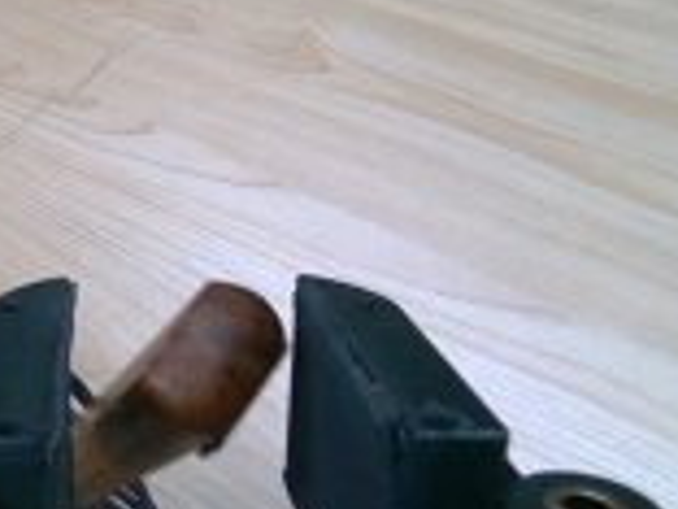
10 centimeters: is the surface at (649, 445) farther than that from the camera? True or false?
True
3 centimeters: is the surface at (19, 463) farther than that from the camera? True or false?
True
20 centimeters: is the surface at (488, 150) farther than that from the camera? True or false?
True
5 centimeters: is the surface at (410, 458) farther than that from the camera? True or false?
True
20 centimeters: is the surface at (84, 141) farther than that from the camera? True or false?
True
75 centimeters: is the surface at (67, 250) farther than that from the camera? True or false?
False
